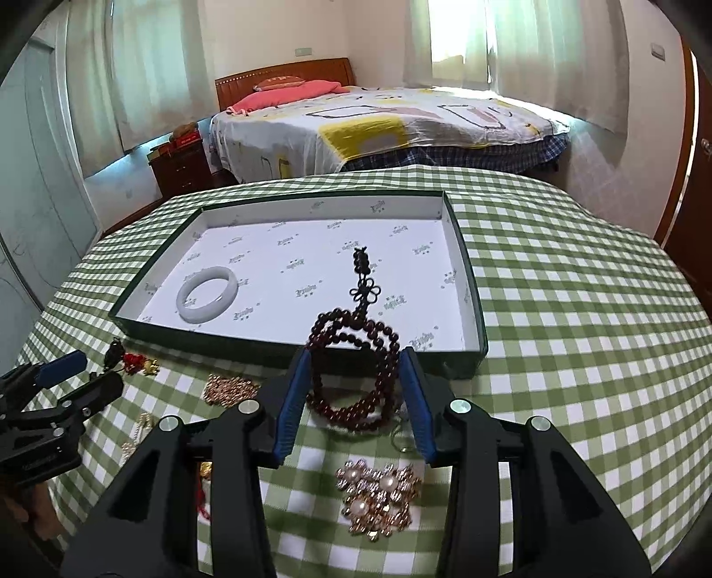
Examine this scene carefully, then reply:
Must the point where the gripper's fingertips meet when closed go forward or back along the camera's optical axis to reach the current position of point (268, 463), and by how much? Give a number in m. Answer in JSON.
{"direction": "back", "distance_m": 0.068}

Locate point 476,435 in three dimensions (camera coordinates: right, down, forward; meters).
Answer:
(0.033, 0.041, 0.062)

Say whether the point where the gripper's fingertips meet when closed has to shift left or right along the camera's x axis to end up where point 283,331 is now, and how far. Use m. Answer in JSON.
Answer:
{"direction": "left", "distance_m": 0.057}

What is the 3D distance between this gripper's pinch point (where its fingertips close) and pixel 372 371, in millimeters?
40

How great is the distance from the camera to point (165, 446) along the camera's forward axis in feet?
0.17

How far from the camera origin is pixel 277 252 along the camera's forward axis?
0.28 meters

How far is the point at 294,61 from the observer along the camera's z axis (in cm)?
191.1

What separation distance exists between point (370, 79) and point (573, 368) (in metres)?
2.82

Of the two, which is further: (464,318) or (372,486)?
(464,318)

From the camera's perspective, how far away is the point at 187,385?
174 mm

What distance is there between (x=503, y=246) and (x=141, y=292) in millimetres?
402

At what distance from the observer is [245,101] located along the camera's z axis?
1654 mm

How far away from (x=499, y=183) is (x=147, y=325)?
1.782 ft

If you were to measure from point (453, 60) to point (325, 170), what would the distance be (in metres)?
1.59

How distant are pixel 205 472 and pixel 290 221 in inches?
11.39

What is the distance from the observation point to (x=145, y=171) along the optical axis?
1.71 meters

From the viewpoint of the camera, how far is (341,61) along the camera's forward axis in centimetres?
209.0

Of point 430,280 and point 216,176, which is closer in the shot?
point 430,280

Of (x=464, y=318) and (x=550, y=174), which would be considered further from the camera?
(x=550, y=174)

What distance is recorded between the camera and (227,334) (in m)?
0.21

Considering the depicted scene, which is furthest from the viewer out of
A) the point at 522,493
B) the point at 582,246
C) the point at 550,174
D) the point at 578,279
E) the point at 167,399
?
the point at 550,174

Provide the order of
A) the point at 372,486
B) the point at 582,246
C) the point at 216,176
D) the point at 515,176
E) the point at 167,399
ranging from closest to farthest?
the point at 372,486
the point at 167,399
the point at 582,246
the point at 515,176
the point at 216,176

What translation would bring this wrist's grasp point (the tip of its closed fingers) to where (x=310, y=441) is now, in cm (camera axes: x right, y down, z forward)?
(-2.8, 5.6, 1.4)

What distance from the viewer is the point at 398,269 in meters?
0.25

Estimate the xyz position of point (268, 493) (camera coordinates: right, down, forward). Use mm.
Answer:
(-50, 119, 118)

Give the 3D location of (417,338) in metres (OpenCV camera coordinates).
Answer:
(0.044, 0.037, 0.190)

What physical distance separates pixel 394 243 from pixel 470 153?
0.66 metres
